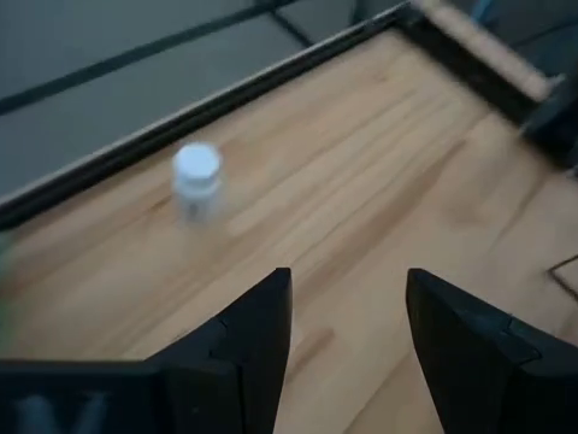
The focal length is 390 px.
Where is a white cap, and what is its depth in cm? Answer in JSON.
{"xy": [198, 157], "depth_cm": 39.6}
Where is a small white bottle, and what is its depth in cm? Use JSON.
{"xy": [198, 182], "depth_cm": 39.1}
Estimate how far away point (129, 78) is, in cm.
162.5
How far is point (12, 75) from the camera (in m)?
1.456
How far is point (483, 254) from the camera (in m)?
0.543
